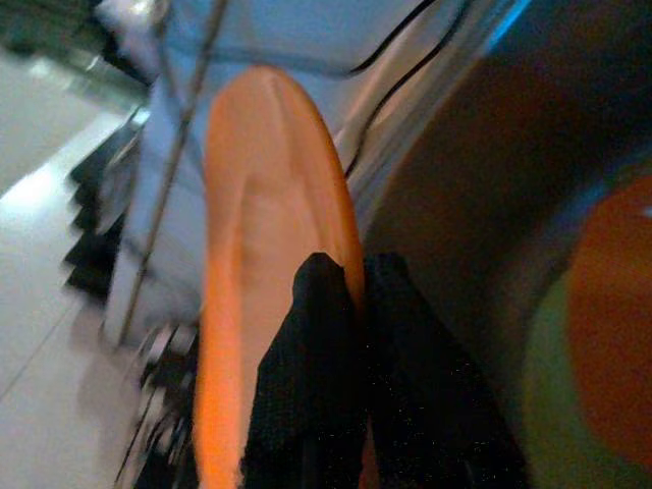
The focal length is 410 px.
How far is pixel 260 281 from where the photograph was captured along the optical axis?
0.661 ft

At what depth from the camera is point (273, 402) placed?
0.061m

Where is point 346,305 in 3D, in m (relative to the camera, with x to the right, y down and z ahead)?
(0.004, 0.013, 0.078)

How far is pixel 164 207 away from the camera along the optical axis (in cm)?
56.5

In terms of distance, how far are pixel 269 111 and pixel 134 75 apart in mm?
414

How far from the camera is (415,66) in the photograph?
37.6 cm

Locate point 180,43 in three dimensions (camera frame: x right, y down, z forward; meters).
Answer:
(-0.136, -0.187, 0.386)

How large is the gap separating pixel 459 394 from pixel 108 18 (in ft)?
1.709

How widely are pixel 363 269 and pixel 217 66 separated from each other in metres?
0.389

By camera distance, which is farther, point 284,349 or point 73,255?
point 73,255

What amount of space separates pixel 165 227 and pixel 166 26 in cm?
29.4

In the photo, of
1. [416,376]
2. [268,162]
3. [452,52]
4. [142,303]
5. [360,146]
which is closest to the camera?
[416,376]

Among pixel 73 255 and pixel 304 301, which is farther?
pixel 73 255

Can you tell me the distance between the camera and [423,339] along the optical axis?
2.65 inches

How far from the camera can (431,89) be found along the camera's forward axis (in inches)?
13.50

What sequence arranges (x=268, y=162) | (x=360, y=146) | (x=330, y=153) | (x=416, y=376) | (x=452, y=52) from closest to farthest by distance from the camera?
(x=416, y=376)
(x=330, y=153)
(x=268, y=162)
(x=452, y=52)
(x=360, y=146)

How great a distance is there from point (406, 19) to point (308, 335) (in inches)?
13.86

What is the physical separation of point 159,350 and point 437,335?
743 mm

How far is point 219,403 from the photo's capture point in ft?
0.756

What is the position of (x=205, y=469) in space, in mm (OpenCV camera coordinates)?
(-66, 128, 226)

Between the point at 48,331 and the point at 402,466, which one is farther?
the point at 48,331

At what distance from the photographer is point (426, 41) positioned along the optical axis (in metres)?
0.359

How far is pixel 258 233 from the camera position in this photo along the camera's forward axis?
0.662ft
